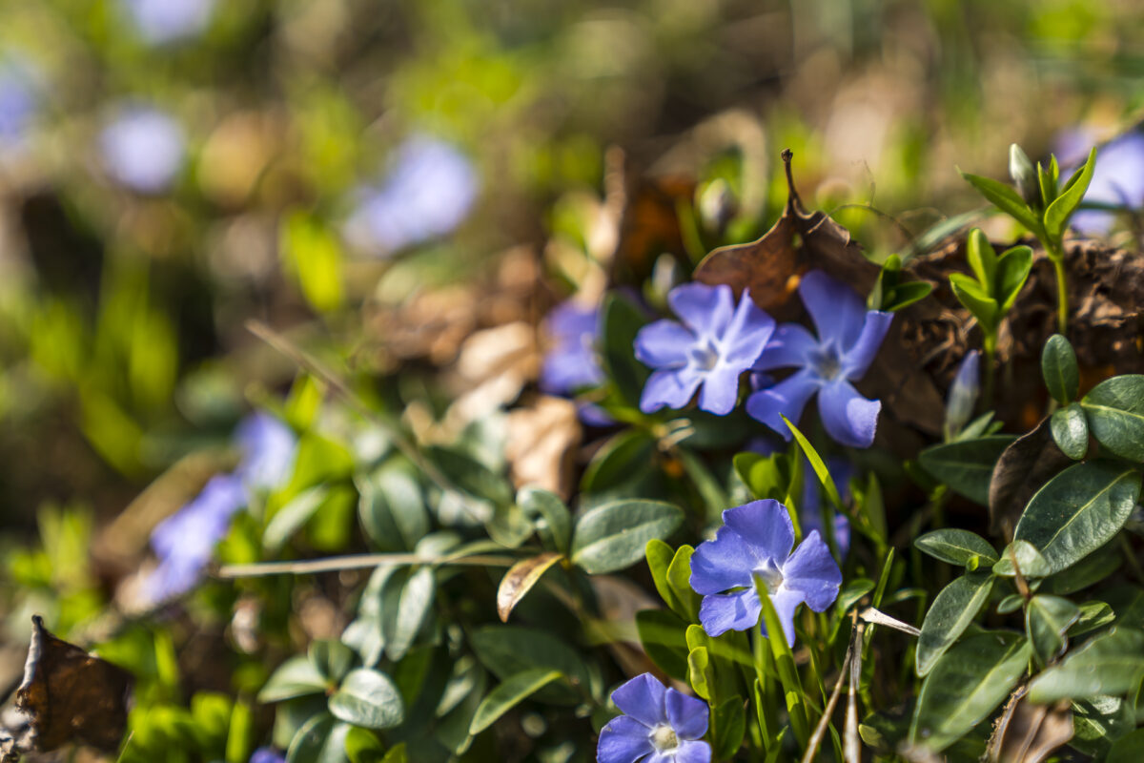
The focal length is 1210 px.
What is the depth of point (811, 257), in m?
0.238
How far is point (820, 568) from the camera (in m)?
0.209
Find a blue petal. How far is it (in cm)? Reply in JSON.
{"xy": [784, 401], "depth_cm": 22.7}
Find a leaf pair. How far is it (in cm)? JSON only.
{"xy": [990, 280], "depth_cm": 22.4}
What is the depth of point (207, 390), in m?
0.351
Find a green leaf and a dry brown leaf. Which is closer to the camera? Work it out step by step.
Green leaf: pixel (967, 688), depth ~ 20.0 cm
Dry brown leaf: pixel (543, 443), depth ~ 28.9 cm
Depths: 20.0 < 28.9
Closer to the camera: green leaf
